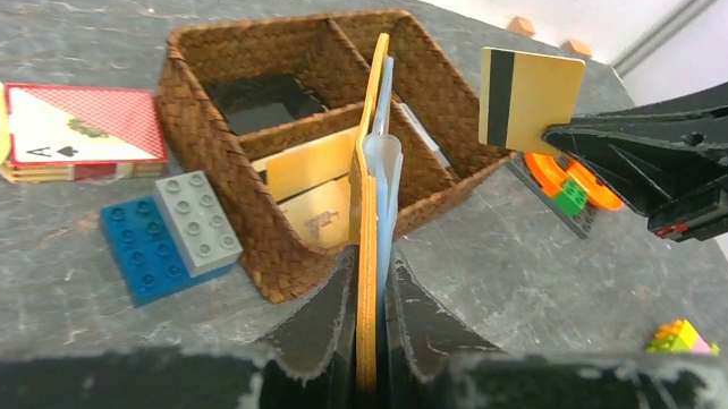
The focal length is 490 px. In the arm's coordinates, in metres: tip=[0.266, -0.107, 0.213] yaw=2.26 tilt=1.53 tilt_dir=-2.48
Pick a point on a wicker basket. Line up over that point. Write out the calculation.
Wicker basket: pixel (316, 48)
Where the gripper would land: (219, 408)
Error right in the picture ≈ 0.020 m
Error up in the picture ≈ 0.297 m
Picture right, in the arm's axes = (cos(yaw), sin(yaw)) = (cos(2.26), sin(2.26)) = (-0.636, 0.772)
Picture up, in the arm's axes = (-sin(yaw), cos(yaw)) = (-0.772, -0.636)
Move = error right × picture right + error up × picture up = 0.020 × (-0.636, 0.772) + 0.297 × (-0.772, -0.636) = (-0.242, -0.173) m
Target = tip + move = (0.266, -0.107) + (-0.242, -0.173) = (0.024, -0.280) m
Length of the move = √((-0.242)² + (-0.173)²) = 0.297 m
Lined up to begin with (within 0.02 m)? 0.297 ≥ 0.02, so no
